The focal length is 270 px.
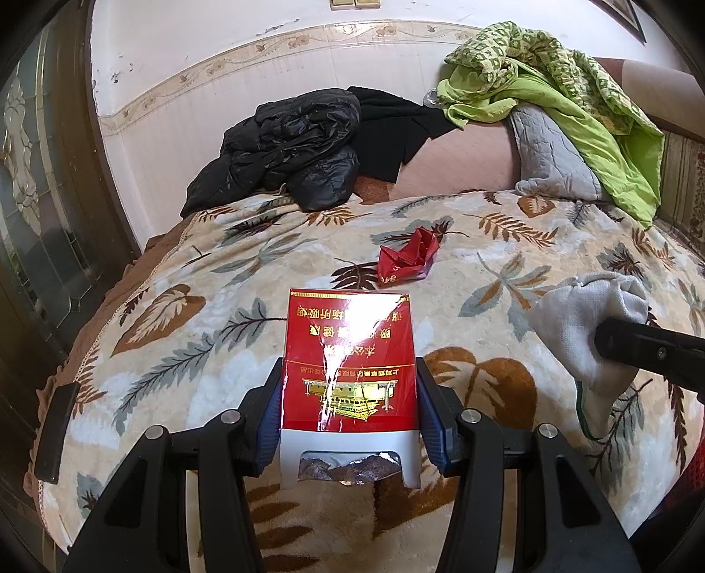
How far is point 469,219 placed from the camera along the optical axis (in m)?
0.446

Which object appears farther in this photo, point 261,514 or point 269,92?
point 269,92

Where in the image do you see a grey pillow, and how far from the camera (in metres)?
(551,154), 0.471 metres

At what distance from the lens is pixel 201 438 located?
0.063 meters

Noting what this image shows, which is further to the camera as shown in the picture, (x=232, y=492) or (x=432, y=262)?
(x=432, y=262)

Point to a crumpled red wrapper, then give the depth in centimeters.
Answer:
(408, 258), 31.5 centimeters

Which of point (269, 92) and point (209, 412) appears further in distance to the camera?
point (269, 92)

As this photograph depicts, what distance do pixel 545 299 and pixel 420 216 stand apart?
1.319 feet

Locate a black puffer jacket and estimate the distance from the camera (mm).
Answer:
(287, 150), 553 mm

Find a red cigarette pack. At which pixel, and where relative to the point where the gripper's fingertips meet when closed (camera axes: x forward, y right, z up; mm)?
[348, 357], offset (-25, -1, 9)

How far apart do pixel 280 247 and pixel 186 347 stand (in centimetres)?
23.8

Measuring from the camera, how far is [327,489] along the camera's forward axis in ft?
0.450

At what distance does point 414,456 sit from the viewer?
3.46 inches

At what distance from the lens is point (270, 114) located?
1.900ft

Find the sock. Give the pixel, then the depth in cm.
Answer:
(573,318), 9.6 cm

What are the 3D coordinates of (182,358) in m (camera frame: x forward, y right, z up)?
(0.253, -0.188, -0.072)

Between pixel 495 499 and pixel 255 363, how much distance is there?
230mm

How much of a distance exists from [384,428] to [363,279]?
0.251 meters

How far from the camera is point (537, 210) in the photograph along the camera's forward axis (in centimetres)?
46.3

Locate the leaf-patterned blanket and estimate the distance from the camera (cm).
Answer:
(198, 282), 37.9 cm

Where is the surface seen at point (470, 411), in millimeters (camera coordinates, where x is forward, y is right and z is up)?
(77, 39, -39)

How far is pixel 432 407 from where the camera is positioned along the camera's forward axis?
8.4cm

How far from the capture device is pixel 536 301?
252 millimetres
